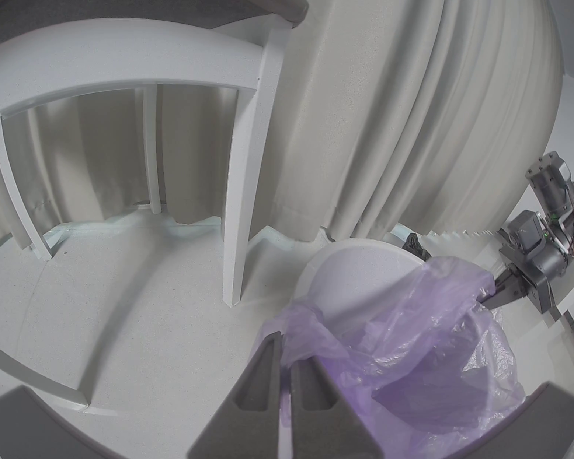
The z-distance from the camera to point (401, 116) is 35.0cm.
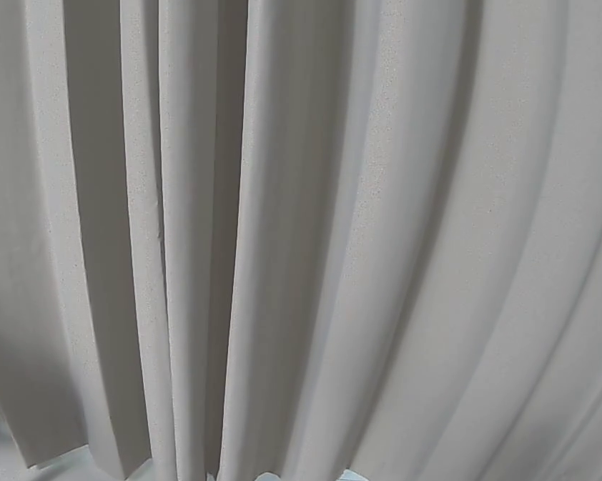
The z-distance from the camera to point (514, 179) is 45.5cm.
